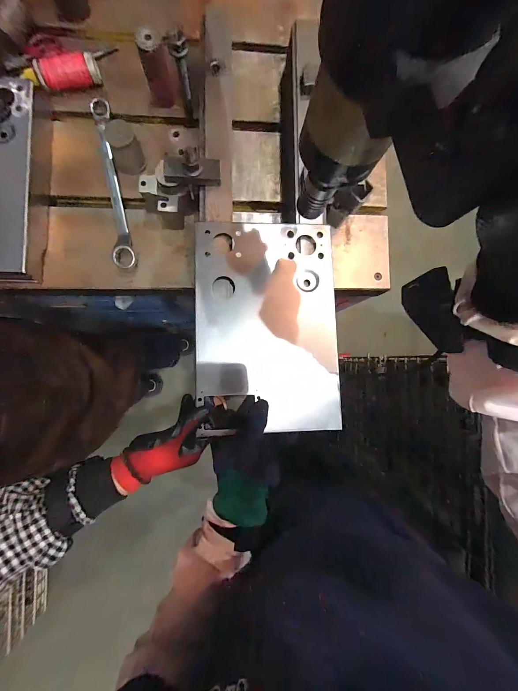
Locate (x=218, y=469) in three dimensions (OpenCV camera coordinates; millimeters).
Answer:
(-53, 164, 364)

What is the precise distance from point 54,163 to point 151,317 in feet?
1.034

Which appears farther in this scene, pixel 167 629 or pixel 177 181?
pixel 177 181

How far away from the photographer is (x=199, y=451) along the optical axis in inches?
14.78

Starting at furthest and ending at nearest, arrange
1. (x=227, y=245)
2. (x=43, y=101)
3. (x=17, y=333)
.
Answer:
(x=17, y=333), (x=43, y=101), (x=227, y=245)

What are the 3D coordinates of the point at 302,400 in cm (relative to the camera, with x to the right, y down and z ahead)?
(6.1, 7.8, 38.8)

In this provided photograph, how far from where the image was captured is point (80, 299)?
567 mm

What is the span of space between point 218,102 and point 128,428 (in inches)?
25.58

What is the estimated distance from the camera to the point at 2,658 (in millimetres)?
822

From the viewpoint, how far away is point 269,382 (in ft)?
1.266

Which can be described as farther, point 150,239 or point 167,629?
point 150,239

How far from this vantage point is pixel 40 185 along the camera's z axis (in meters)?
0.450

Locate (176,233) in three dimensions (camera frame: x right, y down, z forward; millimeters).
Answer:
(-149, -203, 500)

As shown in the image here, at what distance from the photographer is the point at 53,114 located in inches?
18.14

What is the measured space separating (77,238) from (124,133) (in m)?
0.187

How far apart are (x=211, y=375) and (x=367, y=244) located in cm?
37.6

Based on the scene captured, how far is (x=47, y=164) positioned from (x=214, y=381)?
463 mm

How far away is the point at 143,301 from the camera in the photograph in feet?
2.013

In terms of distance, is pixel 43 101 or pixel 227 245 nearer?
pixel 227 245

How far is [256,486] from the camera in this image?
35.8 cm

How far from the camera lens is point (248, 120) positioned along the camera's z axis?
49.0cm

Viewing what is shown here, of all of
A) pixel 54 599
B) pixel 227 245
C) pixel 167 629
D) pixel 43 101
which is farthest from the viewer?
pixel 54 599

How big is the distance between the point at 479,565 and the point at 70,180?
2.491 feet
